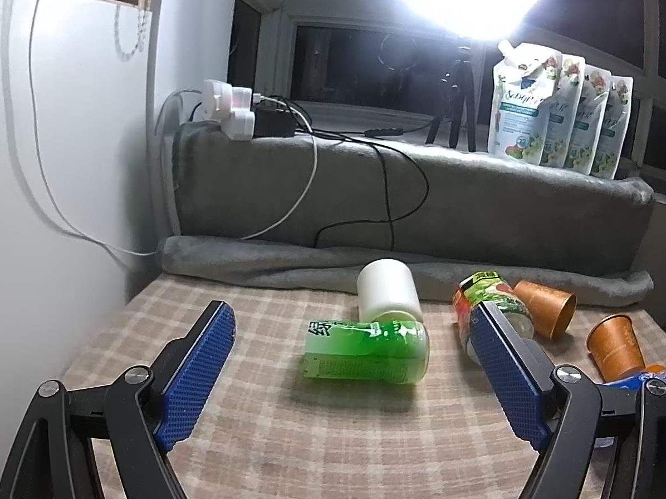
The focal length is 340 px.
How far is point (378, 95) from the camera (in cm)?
118.4
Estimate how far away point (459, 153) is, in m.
0.474
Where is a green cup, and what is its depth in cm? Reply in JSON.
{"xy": [365, 351], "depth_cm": 29.4}
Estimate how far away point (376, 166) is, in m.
0.455
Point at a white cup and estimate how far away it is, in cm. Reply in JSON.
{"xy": [387, 296], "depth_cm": 36.0}
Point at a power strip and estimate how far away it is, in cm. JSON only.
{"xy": [231, 115], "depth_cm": 42.9}
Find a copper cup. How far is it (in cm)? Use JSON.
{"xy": [546, 315], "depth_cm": 37.0}
